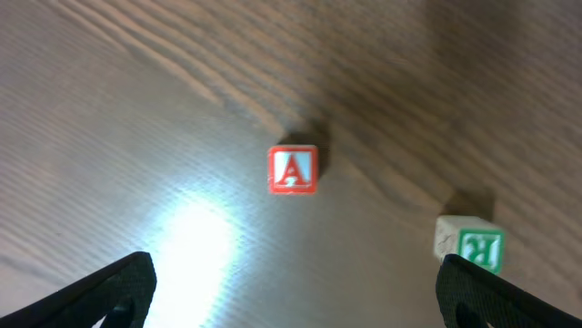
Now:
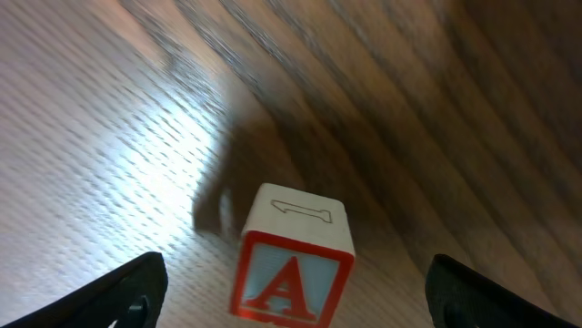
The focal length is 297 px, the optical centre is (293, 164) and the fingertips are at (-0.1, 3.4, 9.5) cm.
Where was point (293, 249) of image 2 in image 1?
[290, 150]
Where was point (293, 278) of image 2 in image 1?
[293, 165]
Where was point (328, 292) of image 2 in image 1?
[311, 168]
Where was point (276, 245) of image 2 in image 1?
[283, 151]
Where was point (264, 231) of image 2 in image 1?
[277, 147]
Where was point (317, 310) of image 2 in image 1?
[308, 179]
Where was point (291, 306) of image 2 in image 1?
[296, 180]
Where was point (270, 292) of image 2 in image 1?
[285, 175]
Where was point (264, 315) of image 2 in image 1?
[286, 188]
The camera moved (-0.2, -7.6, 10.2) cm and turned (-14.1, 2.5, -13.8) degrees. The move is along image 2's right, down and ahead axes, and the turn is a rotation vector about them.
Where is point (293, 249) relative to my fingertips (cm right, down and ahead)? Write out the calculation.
Same point in image 1: (290, 150)
Lens distortion: small
Corrected for the turn = (290, 150) rotated by (14.1, -2.5, 13.8) degrees = (289, 73)
Parallax in y = 73 - 249 = -176 px
Pixels from centre = 73 - 164 = -91 px
Depth = (focal length * move down - pixels from centre * move ahead) / parallax = (297 * (-7.6) - (-91) * 10.2) / (-176) = (-2257.2 - (-928.2)) / (-176) = -1329 / (-176) = 7.6 cm
Right of the camera = (x - centre x) * depth / focal length = (293 - 293) * 7.6 / 297 = 0.0 cm
Down from the camera = (y - centre y) * depth / focal length = (249 - 164) * 7.6 / 297 = 2.2 cm
Offset = (right, down, depth) - fingertips = (0.0, 2.2, 7.6) - (-0.1, 3.4, 9.5) = (0.1, -1.2, -1.9) cm
Is that point where the fingertips would close? no
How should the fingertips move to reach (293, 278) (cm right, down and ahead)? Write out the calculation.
Same point in image 1: (293, 165)
Lens distortion: small
Corrected for the turn = (293, 165) rotated by (14.1, -2.5, 13.8) degrees = (289, 90)
Parallax in y = 90 - 278 = -188 px
Pixels from centre = 90 - 164 = -74 px
Depth = (focal length * move down - pixels from centre * move ahead) / parallax = (297 * (-7.6) - (-74) * 10.2) / (-188) = (-2257.2 - (-754.8)) / (-188) = -1502.4 / (-188) = 8.0 cm
Right of the camera = (x - centre x) * depth / focal length = (293 - 293) * 8.0 / 297 = 0.0 cm
Down from the camera = (y - centre y) * depth / focal length = (278 - 164) * 8.0 / 297 = 3.1 cm
Offset = (right, down, depth) - fingertips = (0.0, 3.1, 8.0) - (-0.1, 3.4, 9.5) = (0.1, -0.3, -1.5) cm
Is that point where the fingertips would close? yes
